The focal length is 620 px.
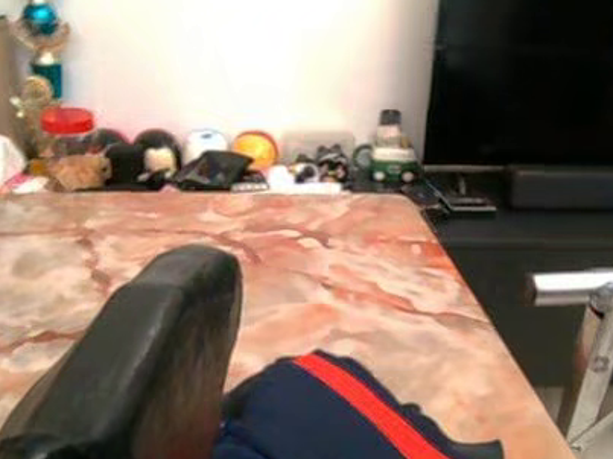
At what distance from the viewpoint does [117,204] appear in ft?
2.355

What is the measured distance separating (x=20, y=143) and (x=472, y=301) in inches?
43.46

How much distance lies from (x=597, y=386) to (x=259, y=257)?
0.310m

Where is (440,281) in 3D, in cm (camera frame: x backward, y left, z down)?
(-53.4, -11.9, 4.6)

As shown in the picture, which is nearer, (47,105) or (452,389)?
(452,389)

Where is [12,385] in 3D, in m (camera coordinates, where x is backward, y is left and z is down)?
(-0.386, 0.181, 0.097)

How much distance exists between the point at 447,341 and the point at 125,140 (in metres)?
1.105

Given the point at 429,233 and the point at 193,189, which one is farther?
the point at 193,189

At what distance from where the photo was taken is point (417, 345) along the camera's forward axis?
1.415 ft

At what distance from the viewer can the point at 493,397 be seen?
37.3 cm

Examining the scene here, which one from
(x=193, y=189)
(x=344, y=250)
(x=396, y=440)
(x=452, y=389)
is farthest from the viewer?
(x=193, y=189)

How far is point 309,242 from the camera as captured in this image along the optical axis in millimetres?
618

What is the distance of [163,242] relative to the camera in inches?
24.09

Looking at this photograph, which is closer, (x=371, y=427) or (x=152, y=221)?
(x=371, y=427)

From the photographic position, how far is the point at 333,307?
485 millimetres

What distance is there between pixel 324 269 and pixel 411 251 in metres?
0.098

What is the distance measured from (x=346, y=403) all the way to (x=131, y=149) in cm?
109.5

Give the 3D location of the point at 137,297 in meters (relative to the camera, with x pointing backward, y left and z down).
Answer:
(-0.077, 0.021, 0.008)

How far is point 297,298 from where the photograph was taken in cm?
49.9

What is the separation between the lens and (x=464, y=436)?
0.321 meters

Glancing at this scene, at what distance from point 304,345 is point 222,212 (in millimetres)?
299

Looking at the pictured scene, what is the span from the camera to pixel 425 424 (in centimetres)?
32.0

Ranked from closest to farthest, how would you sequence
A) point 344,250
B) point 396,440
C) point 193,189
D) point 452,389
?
point 396,440 < point 452,389 < point 344,250 < point 193,189
